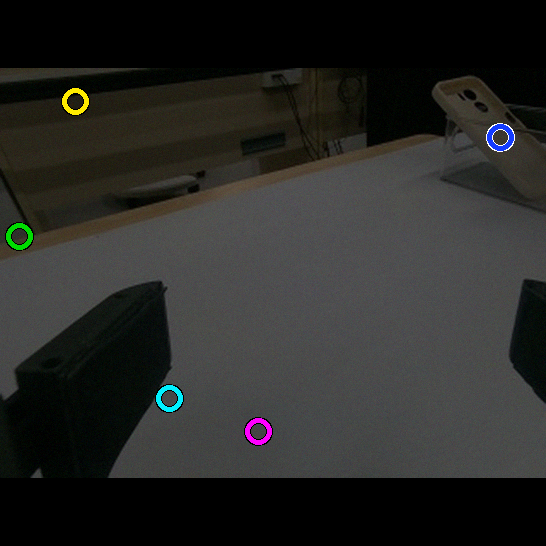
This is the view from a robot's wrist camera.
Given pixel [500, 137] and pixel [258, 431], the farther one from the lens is pixel [500, 137].
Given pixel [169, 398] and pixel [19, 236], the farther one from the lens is pixel [19, 236].
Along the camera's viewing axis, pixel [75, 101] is 46.6 inches out.
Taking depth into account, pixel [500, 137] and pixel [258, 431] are 15.4 inches apart.
